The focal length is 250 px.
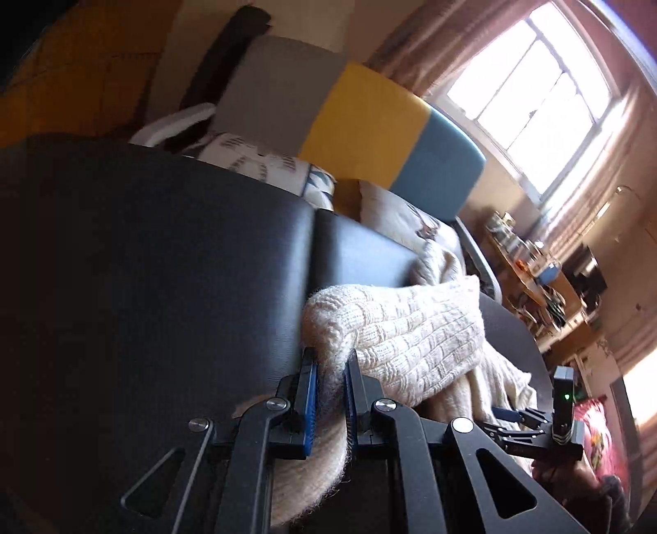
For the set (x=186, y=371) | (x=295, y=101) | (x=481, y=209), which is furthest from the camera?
(x=481, y=209)

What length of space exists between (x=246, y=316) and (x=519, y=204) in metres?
1.829

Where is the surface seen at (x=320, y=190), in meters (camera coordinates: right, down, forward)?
(-0.022, -0.292, 0.718)

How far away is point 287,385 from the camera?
93 mm

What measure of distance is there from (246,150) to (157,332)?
65.7cm

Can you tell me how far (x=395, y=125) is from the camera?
795 millimetres

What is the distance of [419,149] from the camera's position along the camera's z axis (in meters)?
0.856

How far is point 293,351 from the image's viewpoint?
0.241 meters

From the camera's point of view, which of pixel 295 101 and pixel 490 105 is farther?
pixel 490 105

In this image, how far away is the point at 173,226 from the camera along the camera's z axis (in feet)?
0.871

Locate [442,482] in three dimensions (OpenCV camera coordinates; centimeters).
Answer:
(3.4, 5.8, 5.2)

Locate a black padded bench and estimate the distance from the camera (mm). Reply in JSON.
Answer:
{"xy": [164, 288], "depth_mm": 212}

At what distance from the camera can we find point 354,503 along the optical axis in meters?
0.160

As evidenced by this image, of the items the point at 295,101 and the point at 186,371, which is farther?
the point at 295,101

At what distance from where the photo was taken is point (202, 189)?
33.7 centimetres

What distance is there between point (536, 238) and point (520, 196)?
31.2 centimetres

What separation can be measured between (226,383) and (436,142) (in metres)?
1.083

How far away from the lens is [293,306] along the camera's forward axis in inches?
11.03
